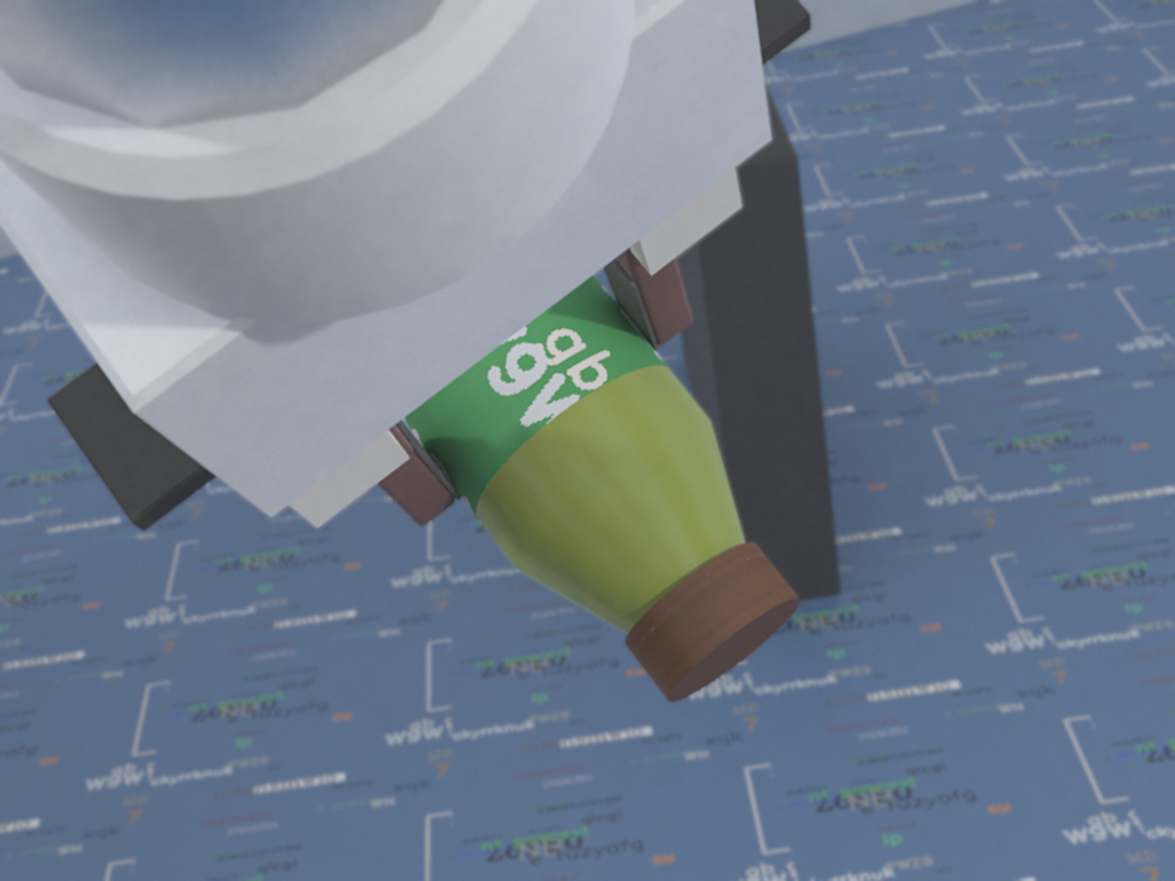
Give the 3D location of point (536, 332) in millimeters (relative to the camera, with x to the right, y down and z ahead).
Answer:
(-9, -19, 386)

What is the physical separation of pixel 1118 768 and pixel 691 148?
56.92 inches

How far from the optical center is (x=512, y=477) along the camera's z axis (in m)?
0.384

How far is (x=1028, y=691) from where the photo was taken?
68.84 inches

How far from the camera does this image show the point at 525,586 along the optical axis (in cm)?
200.1

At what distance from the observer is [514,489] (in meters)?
0.384

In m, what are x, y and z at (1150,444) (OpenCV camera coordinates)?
(0.539, 0.004, 2.073)

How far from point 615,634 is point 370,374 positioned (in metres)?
1.642

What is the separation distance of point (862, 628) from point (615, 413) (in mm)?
1508

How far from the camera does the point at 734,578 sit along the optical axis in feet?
1.246

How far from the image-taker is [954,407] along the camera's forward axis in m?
2.194

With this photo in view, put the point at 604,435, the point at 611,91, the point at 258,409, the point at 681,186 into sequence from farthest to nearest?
the point at 604,435 → the point at 681,186 → the point at 258,409 → the point at 611,91

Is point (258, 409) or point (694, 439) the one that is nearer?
point (258, 409)

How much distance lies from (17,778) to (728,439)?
670mm

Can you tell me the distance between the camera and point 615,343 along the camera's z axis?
0.390 meters

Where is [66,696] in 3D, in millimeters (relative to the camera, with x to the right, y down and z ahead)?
(-468, 230, 1944)

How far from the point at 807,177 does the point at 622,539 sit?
8.102 feet

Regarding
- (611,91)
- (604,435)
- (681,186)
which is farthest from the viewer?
(604,435)

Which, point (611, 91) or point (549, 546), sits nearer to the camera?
point (611, 91)

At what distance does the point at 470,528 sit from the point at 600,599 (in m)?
1.732

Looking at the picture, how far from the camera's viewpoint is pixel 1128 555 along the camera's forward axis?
190.6 cm

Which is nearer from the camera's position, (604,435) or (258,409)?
(258,409)

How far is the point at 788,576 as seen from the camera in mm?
1899
